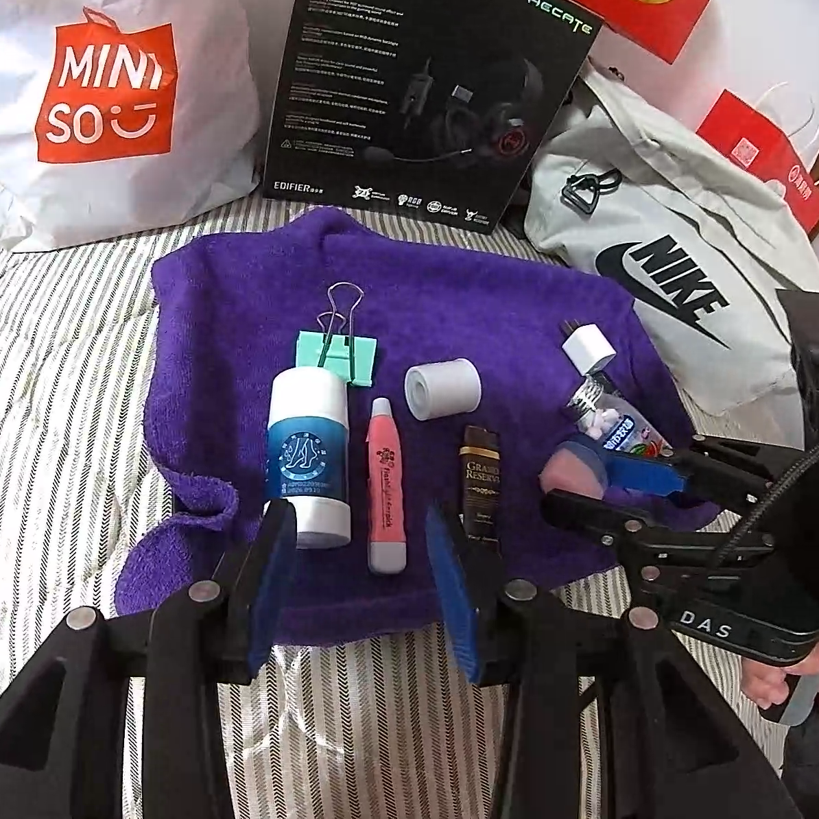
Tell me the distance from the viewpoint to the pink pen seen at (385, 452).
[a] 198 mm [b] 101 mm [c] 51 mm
a
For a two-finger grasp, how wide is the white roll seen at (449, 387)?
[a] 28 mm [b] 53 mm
a
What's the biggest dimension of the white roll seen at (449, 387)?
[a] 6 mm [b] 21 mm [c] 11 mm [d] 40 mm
d
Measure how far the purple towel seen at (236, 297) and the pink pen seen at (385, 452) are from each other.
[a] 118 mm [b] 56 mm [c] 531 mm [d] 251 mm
a
